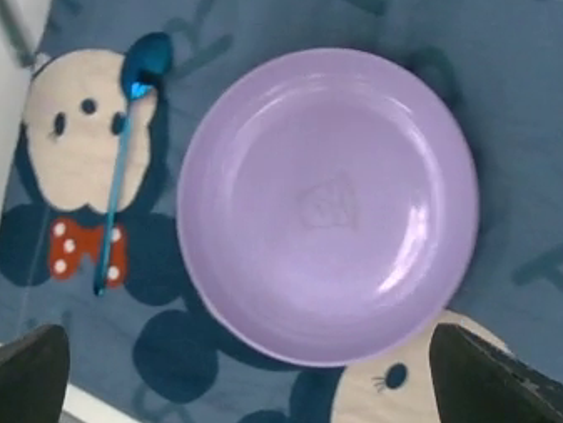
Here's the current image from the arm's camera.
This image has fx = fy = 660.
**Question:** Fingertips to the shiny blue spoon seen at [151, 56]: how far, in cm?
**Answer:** approximately 38.5 centimetres

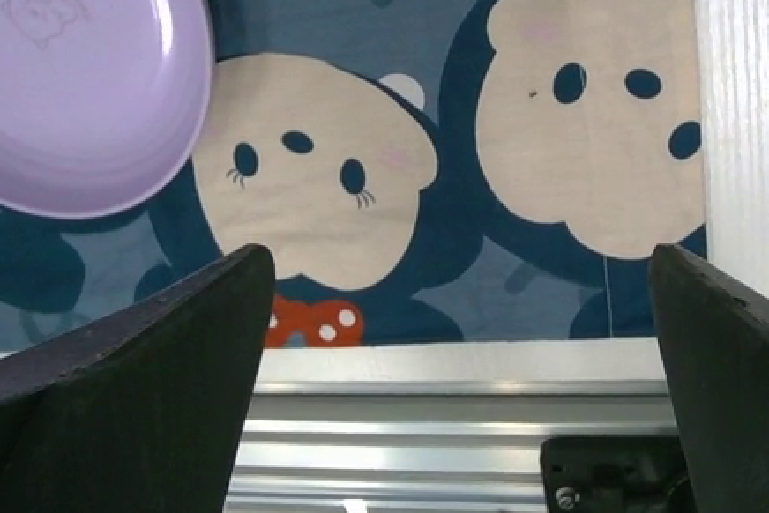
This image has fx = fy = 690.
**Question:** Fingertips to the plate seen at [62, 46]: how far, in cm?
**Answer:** approximately 28.1 centimetres

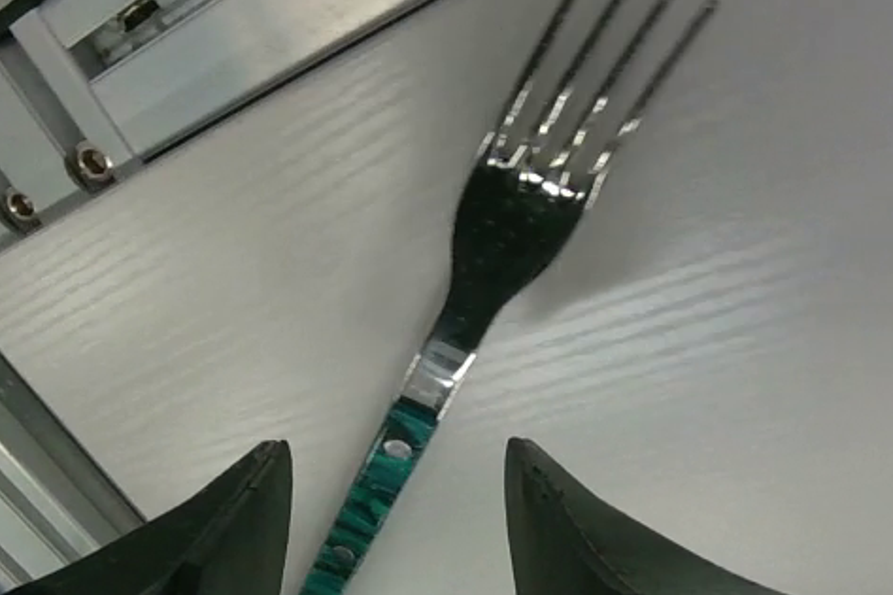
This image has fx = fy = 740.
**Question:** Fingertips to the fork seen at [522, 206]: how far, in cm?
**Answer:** approximately 5.6 centimetres

